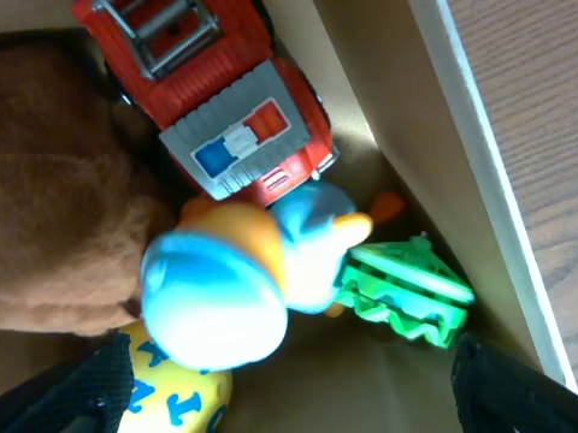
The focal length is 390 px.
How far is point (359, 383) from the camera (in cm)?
16.6
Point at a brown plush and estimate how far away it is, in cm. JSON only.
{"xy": [34, 211], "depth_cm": 10.9}
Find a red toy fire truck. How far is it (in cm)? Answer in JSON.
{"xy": [226, 96], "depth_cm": 11.1}
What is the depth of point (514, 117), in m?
0.192
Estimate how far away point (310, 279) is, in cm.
14.6
